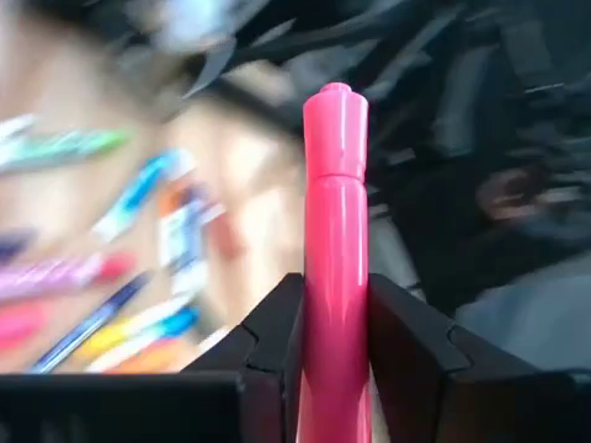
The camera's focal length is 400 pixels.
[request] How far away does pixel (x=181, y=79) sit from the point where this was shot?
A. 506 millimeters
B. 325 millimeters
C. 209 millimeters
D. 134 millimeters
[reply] A
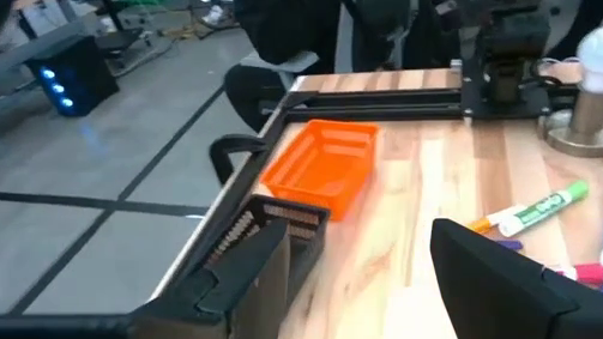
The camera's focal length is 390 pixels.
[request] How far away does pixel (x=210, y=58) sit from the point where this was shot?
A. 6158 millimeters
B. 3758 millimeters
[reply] B
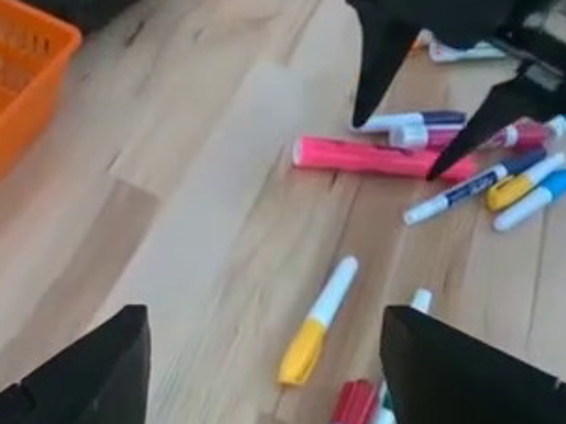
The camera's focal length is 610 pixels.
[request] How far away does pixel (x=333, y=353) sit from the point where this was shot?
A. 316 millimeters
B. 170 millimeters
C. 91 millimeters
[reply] A
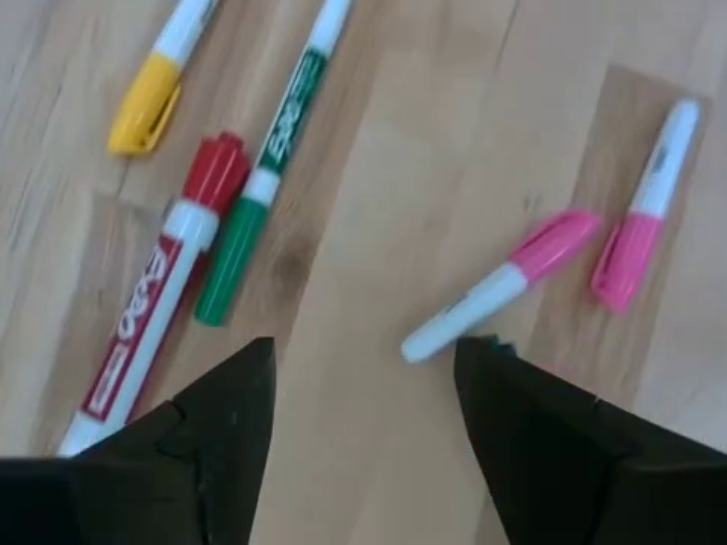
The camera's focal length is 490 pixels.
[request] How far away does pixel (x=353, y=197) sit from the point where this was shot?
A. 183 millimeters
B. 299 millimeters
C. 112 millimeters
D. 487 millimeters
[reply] A
